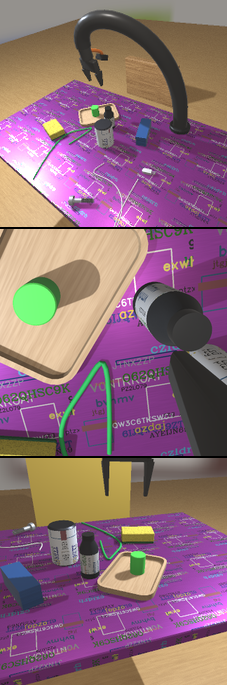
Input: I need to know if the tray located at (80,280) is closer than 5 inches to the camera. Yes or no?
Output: No
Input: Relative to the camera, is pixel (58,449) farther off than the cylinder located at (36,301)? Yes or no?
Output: Yes
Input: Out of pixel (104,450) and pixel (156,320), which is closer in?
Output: Pixel (156,320)
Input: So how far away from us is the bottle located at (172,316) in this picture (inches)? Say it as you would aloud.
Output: Eight inches
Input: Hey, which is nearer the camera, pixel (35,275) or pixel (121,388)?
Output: Pixel (35,275)
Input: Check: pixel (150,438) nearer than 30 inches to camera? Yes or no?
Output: Yes
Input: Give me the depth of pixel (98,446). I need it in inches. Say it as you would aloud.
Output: Fourteen inches
